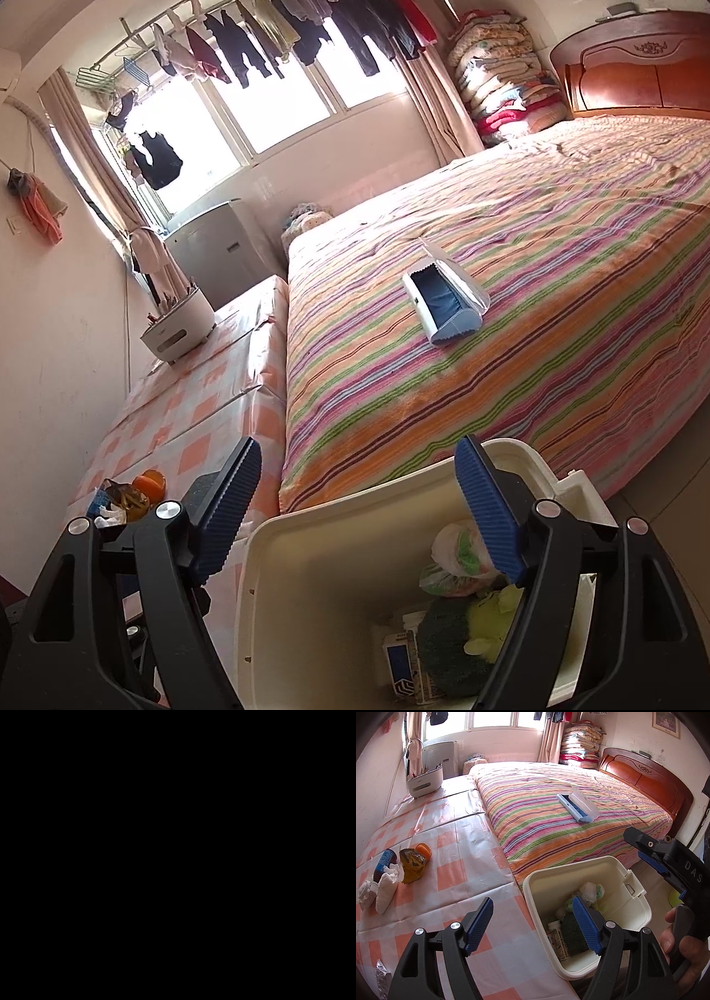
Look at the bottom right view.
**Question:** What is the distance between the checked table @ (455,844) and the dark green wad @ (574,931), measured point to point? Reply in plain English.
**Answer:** In the real scene, the checked table @ (455,844) and the dark green wad @ (574,931) are separated by 31.5 centimetres, point to point.

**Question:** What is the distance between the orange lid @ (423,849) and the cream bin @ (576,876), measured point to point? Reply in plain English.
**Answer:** In the real scene, the orange lid @ (423,849) and the cream bin @ (576,876) are separated by 29.9 centimetres, point to point.

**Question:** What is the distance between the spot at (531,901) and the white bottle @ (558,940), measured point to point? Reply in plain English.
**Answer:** In the real scene, the spot at (531,901) and the white bottle @ (558,940) are separated by 18.2 centimetres, point to point.

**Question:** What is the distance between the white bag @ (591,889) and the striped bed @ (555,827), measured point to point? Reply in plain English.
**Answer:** In the real scene, the white bag @ (591,889) and the striped bed @ (555,827) are separated by 16.2 centimetres, point to point.

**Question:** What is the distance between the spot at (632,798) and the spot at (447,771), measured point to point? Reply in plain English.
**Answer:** In the real scene, the spot at (632,798) and the spot at (447,771) are separated by 219.4 centimetres, point to point.

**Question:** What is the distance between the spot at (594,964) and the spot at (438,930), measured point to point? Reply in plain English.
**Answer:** In the real scene, the spot at (594,964) and the spot at (438,930) are separated by 21.6 centimetres, point to point.

